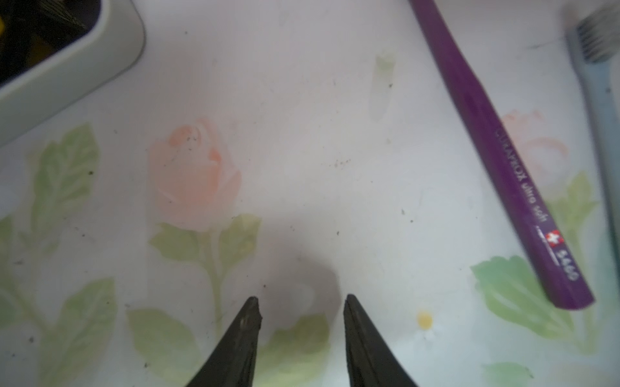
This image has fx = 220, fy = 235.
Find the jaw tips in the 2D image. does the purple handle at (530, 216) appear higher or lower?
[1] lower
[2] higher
2
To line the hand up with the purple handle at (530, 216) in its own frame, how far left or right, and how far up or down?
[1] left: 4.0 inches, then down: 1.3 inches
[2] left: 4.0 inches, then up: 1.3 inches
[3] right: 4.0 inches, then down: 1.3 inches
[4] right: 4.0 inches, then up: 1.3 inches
4
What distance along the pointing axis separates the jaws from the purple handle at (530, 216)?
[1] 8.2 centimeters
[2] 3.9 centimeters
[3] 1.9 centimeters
3
